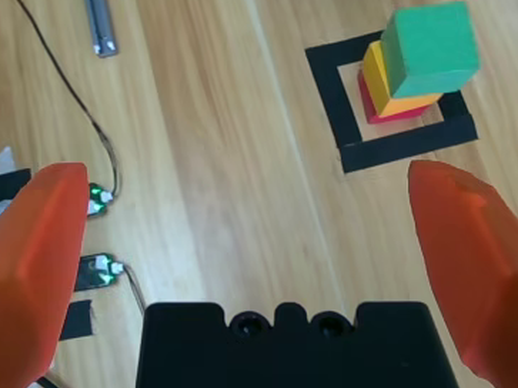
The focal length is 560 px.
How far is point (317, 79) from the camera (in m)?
0.428
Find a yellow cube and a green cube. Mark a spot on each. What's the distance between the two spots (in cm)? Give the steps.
Yellow cube: at (390, 106), depth ~ 35.9 cm
Green cube: at (428, 42), depth ~ 30.5 cm
Gap across the image ~ 3.1 cm
Depth gap = 35.9 - 30.5 = 5.4 cm
Distance = sqrt(gap across the image**2 + depth gap**2) = sqrt(3.1**2 + 5.4**2) = 6.2 cm
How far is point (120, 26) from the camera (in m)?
0.450
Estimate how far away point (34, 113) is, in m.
0.437
